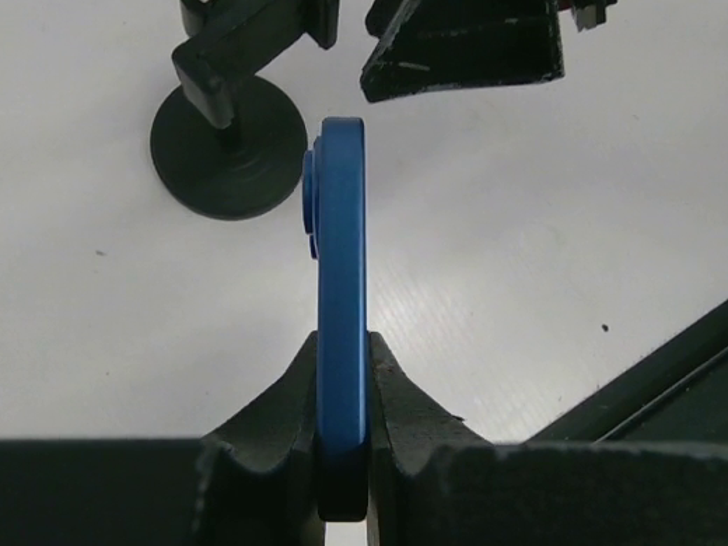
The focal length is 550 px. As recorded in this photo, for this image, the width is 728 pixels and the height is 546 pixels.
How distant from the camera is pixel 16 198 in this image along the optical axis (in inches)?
14.79

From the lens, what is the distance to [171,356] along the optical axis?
0.375 m

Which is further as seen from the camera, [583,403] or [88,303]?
[583,403]

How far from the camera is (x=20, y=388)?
35.6 cm

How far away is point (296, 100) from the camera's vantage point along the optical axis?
1.381 ft

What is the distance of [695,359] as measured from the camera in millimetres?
443

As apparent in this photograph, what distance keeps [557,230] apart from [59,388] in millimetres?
383

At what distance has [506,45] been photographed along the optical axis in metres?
0.207

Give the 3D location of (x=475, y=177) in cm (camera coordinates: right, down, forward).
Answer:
(8.7, -7.5, 43.5)

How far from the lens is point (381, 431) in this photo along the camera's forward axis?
82mm

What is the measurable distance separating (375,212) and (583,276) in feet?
0.566

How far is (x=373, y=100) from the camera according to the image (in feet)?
0.767

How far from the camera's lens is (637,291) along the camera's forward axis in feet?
1.451

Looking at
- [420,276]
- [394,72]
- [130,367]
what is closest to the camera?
[394,72]

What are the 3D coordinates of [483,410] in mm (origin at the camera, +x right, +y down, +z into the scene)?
(88, 102, 405)

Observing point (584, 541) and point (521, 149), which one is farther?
point (521, 149)

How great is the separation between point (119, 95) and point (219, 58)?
218 millimetres

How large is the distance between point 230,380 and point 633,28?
1.472ft

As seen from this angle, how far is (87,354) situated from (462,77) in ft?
0.988

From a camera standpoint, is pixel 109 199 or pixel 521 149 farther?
pixel 521 149

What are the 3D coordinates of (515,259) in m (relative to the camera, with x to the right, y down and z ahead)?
(0.118, -0.010, 0.429)

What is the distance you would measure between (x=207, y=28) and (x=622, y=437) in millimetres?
398

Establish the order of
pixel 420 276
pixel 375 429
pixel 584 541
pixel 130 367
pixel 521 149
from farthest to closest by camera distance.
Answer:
1. pixel 521 149
2. pixel 420 276
3. pixel 130 367
4. pixel 375 429
5. pixel 584 541
